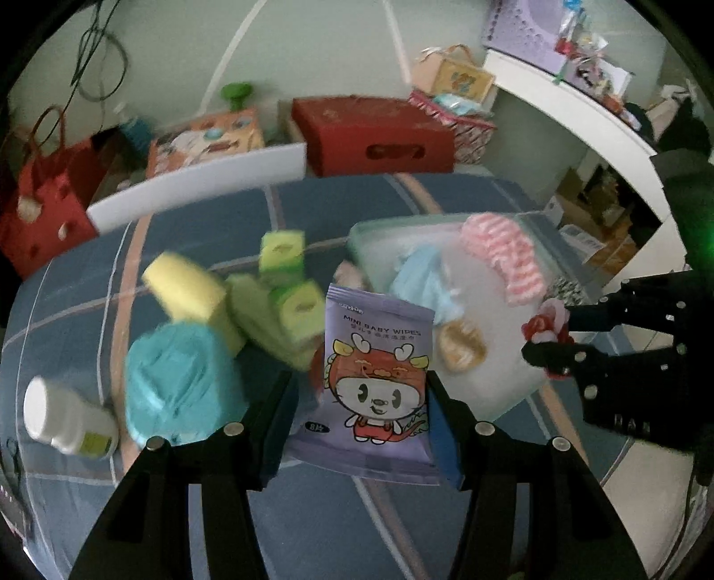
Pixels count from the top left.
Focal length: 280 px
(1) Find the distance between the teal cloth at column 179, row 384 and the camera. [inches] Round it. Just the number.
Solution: 5
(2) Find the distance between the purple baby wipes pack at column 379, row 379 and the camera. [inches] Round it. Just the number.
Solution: 4
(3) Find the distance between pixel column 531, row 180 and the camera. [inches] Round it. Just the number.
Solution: 44
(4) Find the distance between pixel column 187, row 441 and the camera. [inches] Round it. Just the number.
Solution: 5
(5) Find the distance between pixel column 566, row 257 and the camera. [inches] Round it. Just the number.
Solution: 15
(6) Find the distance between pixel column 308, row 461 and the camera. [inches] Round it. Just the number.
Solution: 3
